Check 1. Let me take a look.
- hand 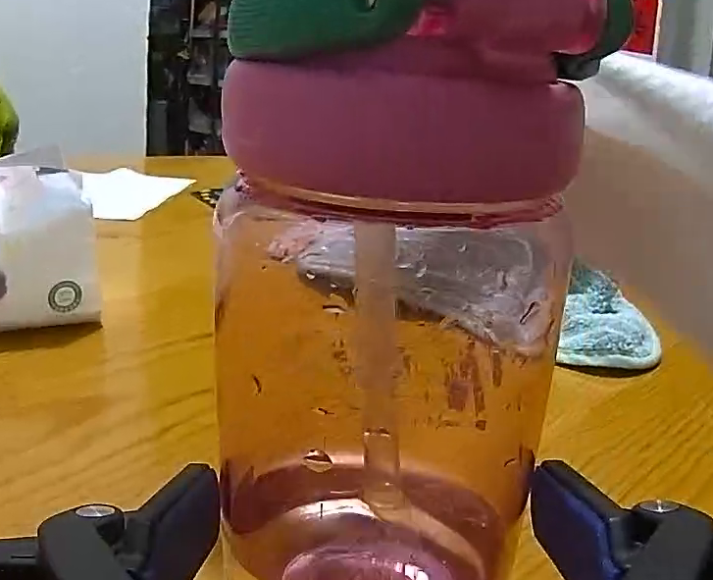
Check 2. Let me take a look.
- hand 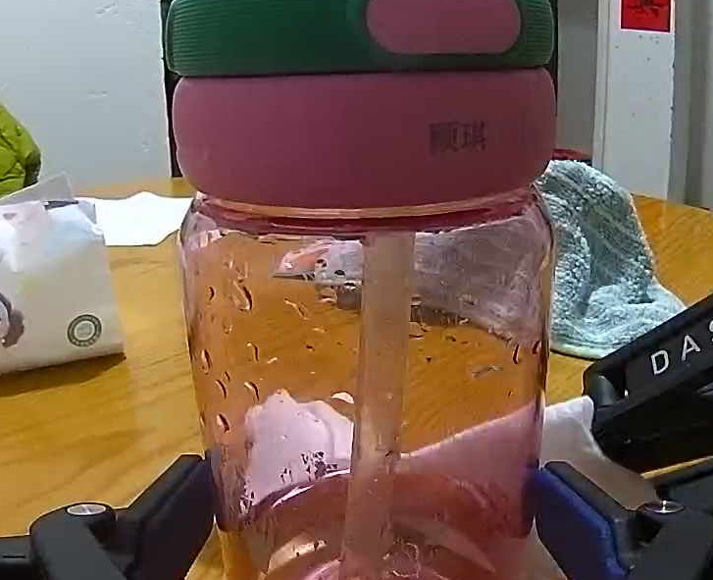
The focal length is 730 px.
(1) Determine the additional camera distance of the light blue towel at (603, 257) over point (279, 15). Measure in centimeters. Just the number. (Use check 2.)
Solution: 30.6
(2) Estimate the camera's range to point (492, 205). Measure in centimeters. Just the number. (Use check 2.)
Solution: 9.7
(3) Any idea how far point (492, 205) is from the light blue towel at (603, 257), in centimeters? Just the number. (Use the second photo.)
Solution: 31.5
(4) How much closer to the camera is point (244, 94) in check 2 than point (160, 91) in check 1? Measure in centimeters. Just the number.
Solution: 371.8
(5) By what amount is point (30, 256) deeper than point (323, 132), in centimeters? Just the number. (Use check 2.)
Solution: 24.8
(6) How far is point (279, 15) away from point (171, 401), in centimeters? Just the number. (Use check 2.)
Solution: 26.7
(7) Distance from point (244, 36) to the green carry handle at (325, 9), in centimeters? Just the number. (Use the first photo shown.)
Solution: 1.3
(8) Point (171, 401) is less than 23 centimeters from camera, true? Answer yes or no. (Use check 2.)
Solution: no
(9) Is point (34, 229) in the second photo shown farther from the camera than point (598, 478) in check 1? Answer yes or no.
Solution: yes
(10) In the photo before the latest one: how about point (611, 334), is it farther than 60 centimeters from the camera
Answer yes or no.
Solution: no
